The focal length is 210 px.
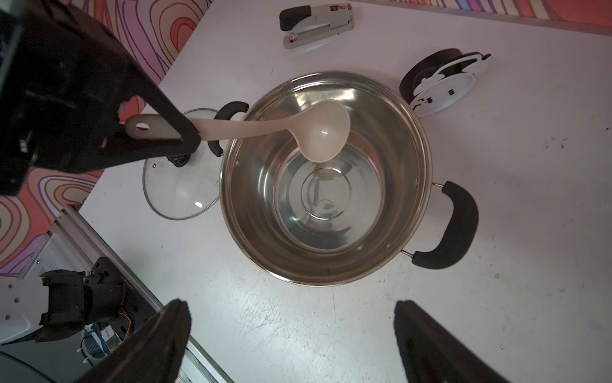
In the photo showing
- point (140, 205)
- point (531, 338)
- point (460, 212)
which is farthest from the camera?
point (140, 205)

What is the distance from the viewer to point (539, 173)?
0.298 metres

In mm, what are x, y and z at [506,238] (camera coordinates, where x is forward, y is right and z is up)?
(290, 286, -59)

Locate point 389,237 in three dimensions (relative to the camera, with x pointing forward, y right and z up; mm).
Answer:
(252, 111, -51)

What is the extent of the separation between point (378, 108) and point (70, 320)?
1.818ft

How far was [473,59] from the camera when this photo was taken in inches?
10.14

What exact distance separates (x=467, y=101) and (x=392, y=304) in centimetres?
32.5

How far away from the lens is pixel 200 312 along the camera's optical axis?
15.10 inches

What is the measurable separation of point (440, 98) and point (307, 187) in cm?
24.5

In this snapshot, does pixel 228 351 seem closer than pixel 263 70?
Yes

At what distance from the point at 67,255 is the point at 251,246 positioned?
21.59 inches

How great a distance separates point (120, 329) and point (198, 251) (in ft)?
0.669

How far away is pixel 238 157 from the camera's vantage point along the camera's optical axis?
329 mm

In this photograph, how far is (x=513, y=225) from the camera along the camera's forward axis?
0.956 ft

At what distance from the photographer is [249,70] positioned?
504mm

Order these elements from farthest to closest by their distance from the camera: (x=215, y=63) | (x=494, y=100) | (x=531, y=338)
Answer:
(x=215, y=63)
(x=494, y=100)
(x=531, y=338)

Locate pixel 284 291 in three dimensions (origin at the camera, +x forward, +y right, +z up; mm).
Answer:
(352, -19, -154)

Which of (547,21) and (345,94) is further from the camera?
(547,21)

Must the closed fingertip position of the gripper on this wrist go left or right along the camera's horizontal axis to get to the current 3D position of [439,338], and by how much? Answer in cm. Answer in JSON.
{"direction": "right", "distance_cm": 4.6}

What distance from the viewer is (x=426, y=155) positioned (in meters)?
0.237

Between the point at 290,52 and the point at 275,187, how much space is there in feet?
0.980

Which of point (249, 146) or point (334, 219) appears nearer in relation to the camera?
point (249, 146)

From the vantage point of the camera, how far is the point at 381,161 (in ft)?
1.090

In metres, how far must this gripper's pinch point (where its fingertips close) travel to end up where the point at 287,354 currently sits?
0.295

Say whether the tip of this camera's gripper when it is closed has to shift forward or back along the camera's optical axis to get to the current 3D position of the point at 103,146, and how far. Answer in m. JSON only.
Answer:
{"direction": "forward", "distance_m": 0.024}

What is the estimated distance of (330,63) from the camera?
1.457 ft

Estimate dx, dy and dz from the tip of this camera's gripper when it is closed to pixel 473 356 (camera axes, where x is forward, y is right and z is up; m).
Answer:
(-0.032, 0.052, 0.005)
